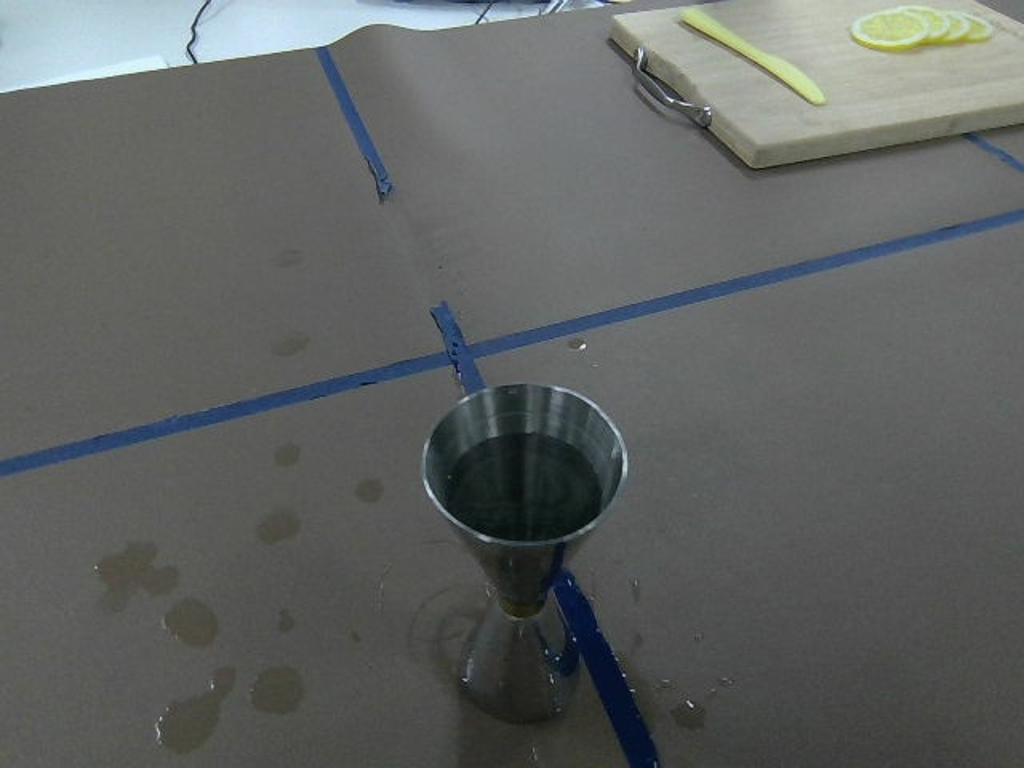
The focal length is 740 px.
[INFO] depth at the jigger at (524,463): 8 inches
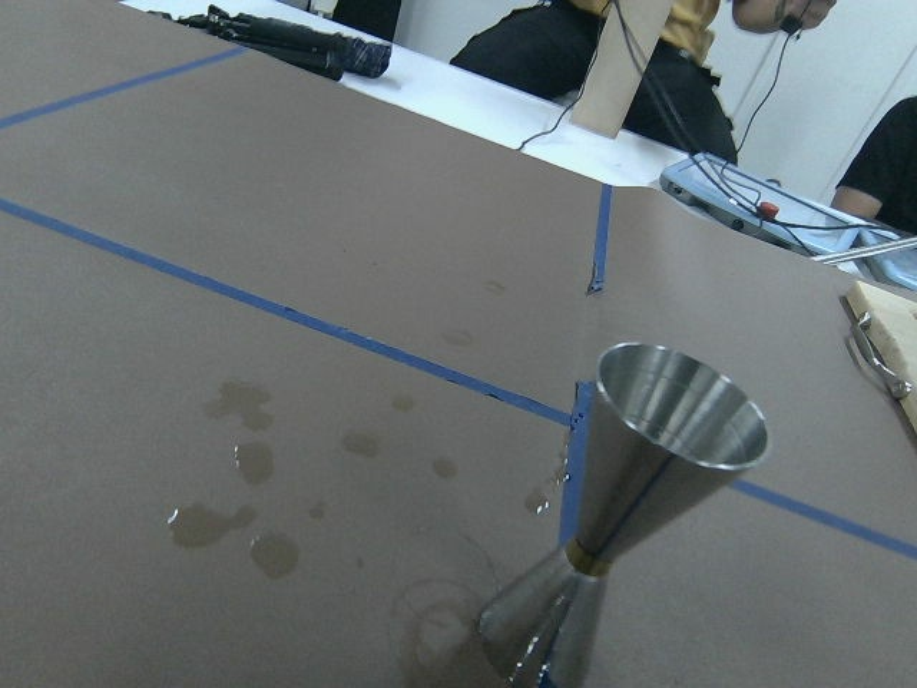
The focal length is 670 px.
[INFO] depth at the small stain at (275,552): 9 inches
